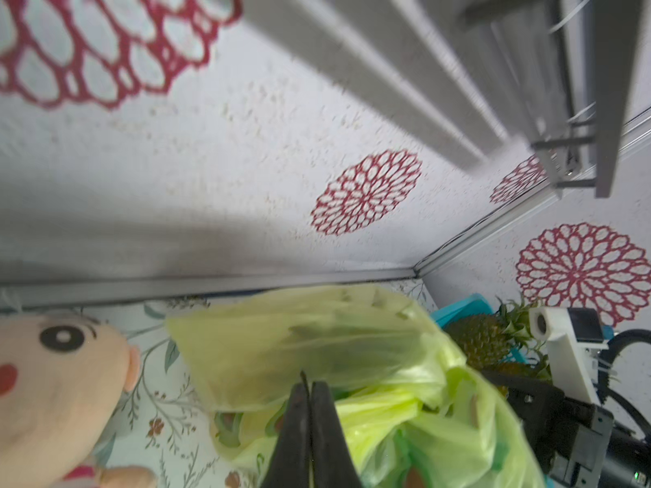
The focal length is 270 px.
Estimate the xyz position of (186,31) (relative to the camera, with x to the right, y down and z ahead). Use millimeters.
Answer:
(-72, -103, 138)

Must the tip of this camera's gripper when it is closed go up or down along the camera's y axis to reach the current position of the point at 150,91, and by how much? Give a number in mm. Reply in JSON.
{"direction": "up", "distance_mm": 132}

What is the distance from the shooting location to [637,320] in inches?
20.88

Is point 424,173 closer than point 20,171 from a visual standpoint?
No

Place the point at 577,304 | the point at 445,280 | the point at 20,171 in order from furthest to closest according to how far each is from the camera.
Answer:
the point at 445,280 > the point at 577,304 > the point at 20,171

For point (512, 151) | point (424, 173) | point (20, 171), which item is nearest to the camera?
point (20, 171)

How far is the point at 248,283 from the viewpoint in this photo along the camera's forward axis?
382 millimetres

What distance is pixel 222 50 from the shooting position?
152 mm

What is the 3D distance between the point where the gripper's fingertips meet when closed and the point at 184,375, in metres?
0.230

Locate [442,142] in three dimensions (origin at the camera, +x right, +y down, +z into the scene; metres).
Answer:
(0.141, -0.115, 0.334)

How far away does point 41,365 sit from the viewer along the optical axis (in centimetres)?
15.4

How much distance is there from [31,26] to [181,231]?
0.539 feet

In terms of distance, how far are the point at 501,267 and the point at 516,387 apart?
49.3cm

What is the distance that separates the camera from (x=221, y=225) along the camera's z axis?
27.6 cm

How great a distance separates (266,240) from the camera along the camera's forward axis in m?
0.337

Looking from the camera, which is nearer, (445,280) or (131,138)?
(131,138)

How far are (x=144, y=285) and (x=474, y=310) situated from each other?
0.615 meters

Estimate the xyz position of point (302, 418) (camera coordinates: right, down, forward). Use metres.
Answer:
(-0.006, 0.045, 0.075)

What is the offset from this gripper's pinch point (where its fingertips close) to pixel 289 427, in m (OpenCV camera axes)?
(-0.006, -0.005, -0.024)

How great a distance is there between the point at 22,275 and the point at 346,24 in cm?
30.6

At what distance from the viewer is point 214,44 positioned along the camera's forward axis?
0.149 meters

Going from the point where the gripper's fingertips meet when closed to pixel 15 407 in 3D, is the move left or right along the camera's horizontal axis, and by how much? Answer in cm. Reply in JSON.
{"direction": "left", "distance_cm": 15.8}

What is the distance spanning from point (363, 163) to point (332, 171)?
0.126 ft

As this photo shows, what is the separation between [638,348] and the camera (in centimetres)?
52.5

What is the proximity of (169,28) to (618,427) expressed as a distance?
1.327ft

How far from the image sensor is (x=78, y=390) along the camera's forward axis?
16.3cm

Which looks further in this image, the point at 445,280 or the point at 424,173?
the point at 445,280
